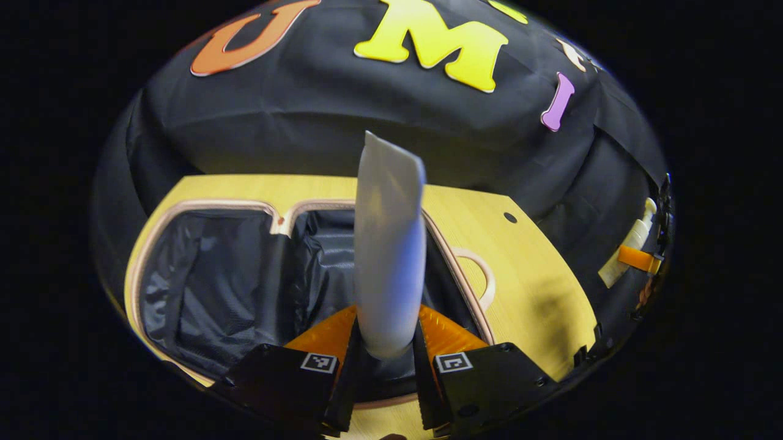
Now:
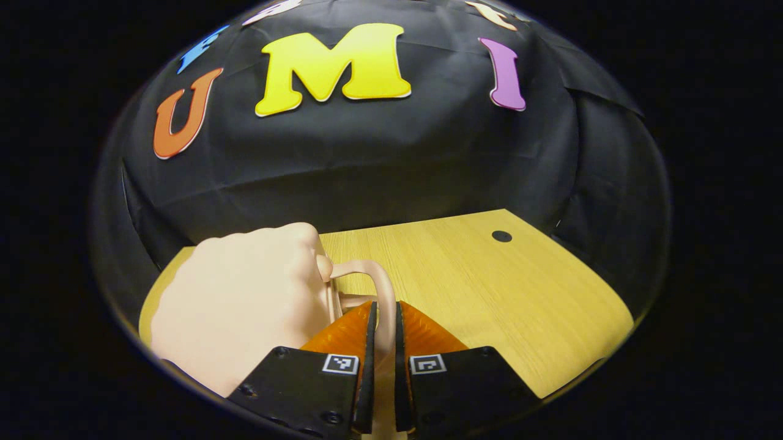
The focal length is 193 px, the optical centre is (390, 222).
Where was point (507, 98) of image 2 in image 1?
[550, 119]
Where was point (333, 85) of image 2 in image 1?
[440, 58]
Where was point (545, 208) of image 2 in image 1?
[536, 206]
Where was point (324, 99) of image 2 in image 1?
[428, 66]
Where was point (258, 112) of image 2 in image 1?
[357, 51]
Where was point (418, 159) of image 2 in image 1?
[474, 141]
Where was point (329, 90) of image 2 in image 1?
[435, 61]
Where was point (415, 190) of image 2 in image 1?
[461, 164]
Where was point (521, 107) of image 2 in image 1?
[555, 129]
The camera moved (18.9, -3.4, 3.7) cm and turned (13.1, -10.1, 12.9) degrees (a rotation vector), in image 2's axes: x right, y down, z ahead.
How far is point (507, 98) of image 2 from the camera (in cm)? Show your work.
Match in image 1: (550, 119)
Lens distortion: too large to triangulate
Estimated depth ≈ 33.8 cm
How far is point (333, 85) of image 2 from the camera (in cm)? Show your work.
Match in image 1: (440, 58)
Lens distortion: too large to triangulate
Estimated depth ≈ 28.6 cm
